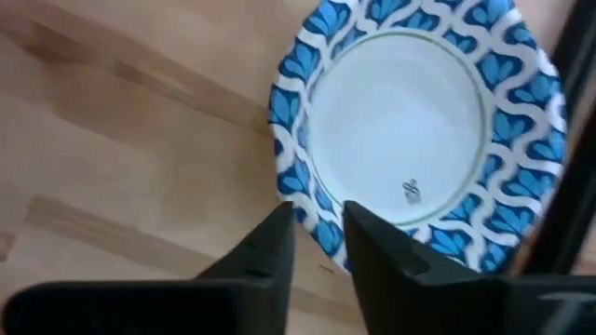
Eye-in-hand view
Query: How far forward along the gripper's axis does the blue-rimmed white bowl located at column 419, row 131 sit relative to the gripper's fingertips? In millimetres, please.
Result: about 99 mm
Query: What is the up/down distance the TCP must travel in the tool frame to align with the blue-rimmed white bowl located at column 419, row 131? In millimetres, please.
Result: up by 8 mm
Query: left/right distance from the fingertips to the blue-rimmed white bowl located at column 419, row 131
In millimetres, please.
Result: right by 70 mm
